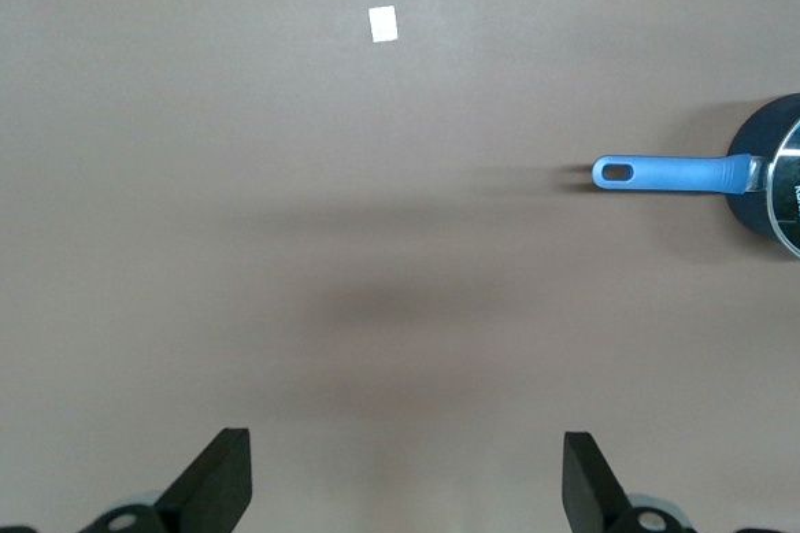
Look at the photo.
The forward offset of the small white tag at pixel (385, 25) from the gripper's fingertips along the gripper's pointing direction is 37.4 cm.
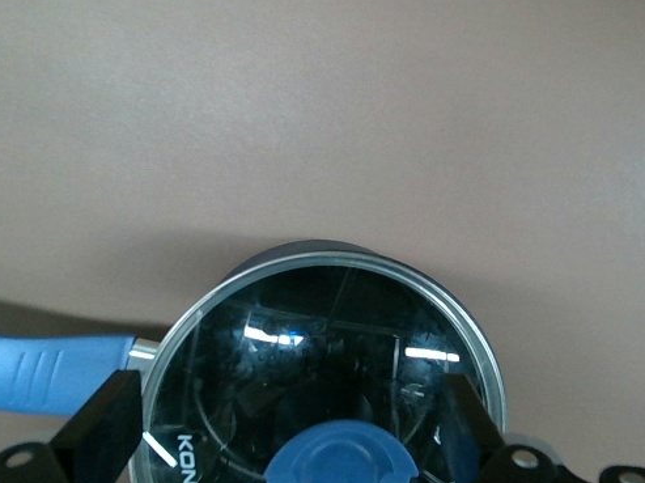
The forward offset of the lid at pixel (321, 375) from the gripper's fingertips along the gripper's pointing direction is 4.7 cm.
